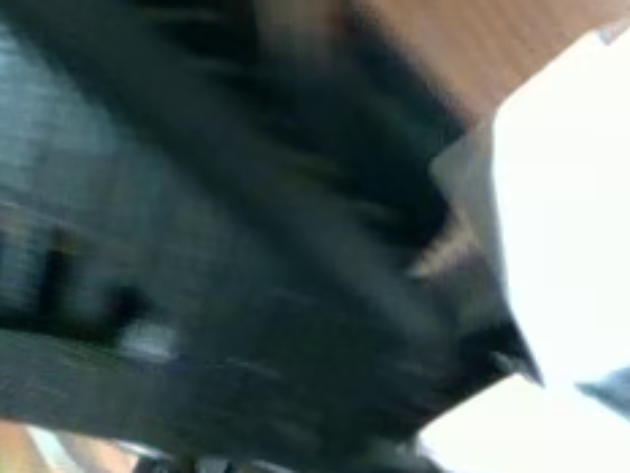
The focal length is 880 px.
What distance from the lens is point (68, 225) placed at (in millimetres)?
47

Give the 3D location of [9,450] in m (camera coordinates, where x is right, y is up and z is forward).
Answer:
(-0.103, -0.072, 0.294)

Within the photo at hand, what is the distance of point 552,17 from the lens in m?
0.15

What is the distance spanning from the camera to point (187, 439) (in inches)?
2.25

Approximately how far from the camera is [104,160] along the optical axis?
0.04 metres

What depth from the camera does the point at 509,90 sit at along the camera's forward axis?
160 mm

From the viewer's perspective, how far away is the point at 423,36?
172mm

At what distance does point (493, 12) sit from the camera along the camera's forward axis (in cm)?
16.1

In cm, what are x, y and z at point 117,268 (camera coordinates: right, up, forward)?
(-1.1, -0.2, 4.8)

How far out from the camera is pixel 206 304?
5.0cm

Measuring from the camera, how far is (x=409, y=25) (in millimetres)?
174

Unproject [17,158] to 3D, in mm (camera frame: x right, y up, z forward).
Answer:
(-16, 4, 45)
